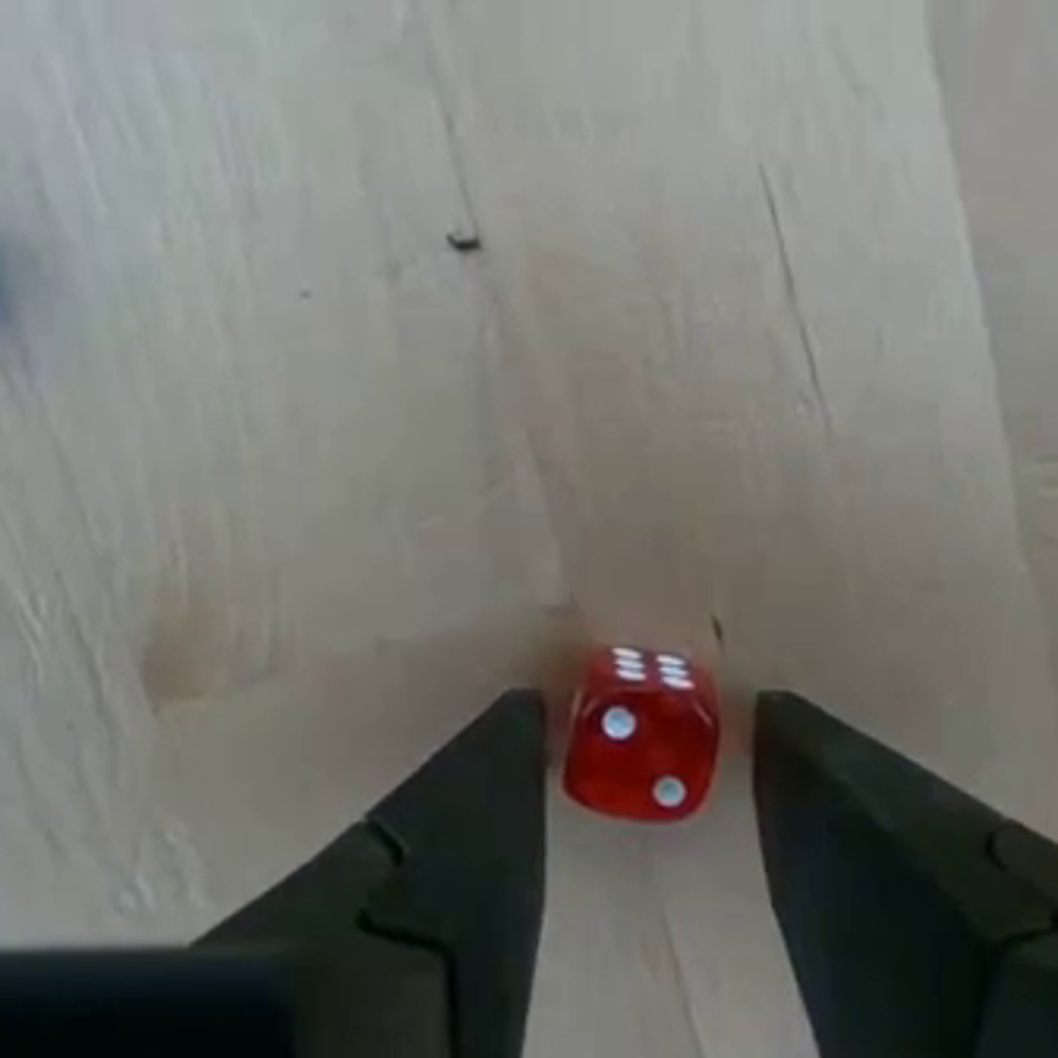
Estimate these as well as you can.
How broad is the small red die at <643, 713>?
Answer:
approximately 1.4 centimeters
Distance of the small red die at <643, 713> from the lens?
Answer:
approximately 9.3 centimeters
